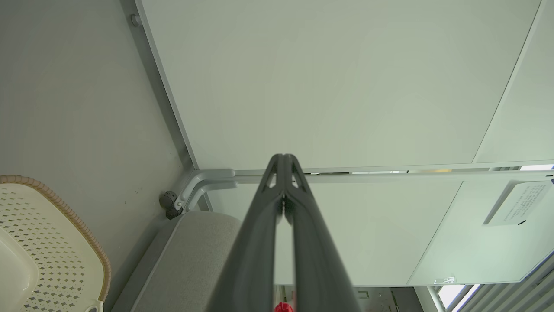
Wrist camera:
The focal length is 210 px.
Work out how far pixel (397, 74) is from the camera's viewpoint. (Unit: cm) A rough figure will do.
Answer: 66
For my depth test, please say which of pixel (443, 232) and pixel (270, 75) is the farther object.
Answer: pixel (443, 232)
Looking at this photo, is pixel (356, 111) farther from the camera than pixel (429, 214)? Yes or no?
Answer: no
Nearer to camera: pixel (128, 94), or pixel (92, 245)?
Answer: pixel (92, 245)
